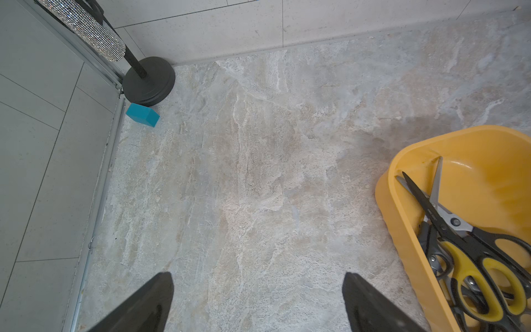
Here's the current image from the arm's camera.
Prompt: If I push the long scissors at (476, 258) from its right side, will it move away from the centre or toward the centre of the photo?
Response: toward the centre

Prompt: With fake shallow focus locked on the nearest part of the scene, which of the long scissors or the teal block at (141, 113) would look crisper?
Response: the long scissors

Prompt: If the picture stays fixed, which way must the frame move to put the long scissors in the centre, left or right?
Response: right

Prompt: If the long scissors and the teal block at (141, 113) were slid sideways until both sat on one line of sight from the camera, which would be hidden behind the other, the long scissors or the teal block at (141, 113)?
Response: the teal block

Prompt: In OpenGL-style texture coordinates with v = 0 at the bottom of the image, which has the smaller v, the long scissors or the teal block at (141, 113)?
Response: the long scissors

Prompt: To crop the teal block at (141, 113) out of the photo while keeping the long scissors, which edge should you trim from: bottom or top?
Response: top

